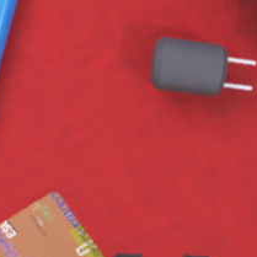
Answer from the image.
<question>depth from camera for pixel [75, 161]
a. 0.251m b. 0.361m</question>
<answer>a</answer>
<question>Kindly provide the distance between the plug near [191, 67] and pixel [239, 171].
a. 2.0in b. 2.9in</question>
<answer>b</answer>
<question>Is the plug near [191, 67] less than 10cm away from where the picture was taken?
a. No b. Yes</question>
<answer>a</answer>
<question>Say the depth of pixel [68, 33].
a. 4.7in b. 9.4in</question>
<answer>b</answer>
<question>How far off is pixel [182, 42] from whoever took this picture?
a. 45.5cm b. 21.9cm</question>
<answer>b</answer>
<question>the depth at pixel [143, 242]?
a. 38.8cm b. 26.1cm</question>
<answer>b</answer>
